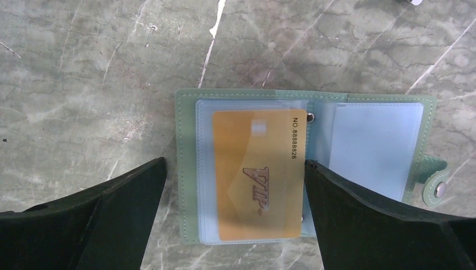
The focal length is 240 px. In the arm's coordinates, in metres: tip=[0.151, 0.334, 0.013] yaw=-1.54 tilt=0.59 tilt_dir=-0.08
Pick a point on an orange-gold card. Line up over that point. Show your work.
Orange-gold card: pixel (258, 136)
Going straight down, the gripper lands at: (233, 164)
Error right in the image ~ 0.015 m
Error up in the image ~ 0.020 m
Image right, in the arm's axes = (cos(yaw), sin(yaw)) = (cos(-1.54), sin(-1.54)) = (0.031, -1.000)
Image up, in the arm's axes = (-sin(yaw), cos(yaw)) = (1.000, 0.031)
Move = error right * image right + error up * image up = 0.015 * (0.031, -1.000) + 0.020 * (1.000, 0.031) = (0.020, -0.014) m
New position = tip + move = (0.151, 0.334) + (0.020, -0.014) = (0.171, 0.320) m
Length of the move = sqrt(0.020**2 + (-0.014)**2) = 0.024 m
Lined up before moving (within 0.02 m)? 0.024 >= 0.02, so no
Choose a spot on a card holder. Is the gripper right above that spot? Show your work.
Card holder: pixel (367, 131)
Going straight down, the gripper lands at: (233, 164)
Error right in the image ~ 0.083 m
Error up in the image ~ 0.018 m
Image right, in the arm's axes = (cos(yaw), sin(yaw)) = (cos(-1.54), sin(-1.54)) = (0.031, -1.000)
Image up, in the arm's axes = (-sin(yaw), cos(yaw)) = (1.000, 0.031)
Move = error right * image right + error up * image up = 0.083 * (0.031, -1.000) + 0.018 * (1.000, 0.031) = (0.021, -0.082) m
New position = tip + move = (0.151, 0.334) + (0.021, -0.082) = (0.172, 0.252) m
Length of the move = sqrt(0.021**2 + (-0.082)**2) = 0.085 m
Lined up (within 0.02 m)? 0.085 >= 0.02, so no
